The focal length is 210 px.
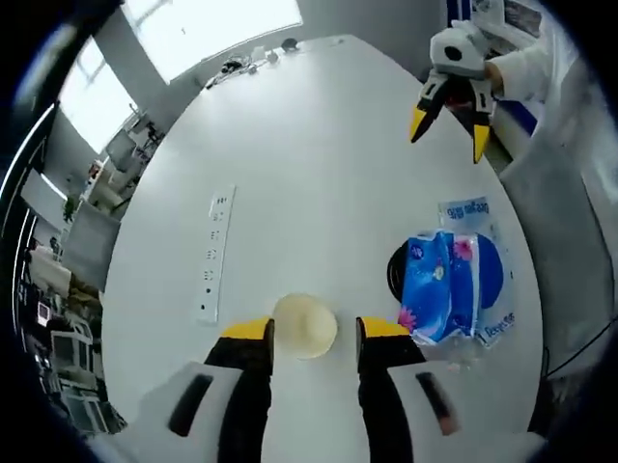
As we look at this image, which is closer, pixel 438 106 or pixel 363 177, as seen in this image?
pixel 438 106

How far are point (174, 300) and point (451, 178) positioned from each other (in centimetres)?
59.4

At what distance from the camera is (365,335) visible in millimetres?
89

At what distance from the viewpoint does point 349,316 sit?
25.6 centimetres

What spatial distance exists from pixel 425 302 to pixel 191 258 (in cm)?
41.7

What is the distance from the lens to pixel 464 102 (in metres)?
0.203

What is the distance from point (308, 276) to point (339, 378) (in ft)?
0.515

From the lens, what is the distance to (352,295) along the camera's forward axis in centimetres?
26.7

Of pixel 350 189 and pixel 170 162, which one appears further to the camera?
pixel 170 162

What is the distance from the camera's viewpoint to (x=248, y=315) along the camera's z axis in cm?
28.5

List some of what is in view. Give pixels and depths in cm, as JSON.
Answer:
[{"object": "white table", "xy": [319, 145], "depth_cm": 41.8}]

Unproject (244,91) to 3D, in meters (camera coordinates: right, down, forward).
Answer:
(-0.319, -0.624, 0.725)

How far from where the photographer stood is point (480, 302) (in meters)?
0.177

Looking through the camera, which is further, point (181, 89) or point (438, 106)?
point (181, 89)

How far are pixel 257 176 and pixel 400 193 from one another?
0.290 metres

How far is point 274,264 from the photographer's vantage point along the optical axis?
31.5 centimetres

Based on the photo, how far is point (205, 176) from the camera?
0.473 meters

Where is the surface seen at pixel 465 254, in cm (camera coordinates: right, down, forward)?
(19.0, 3.1, 20.5)
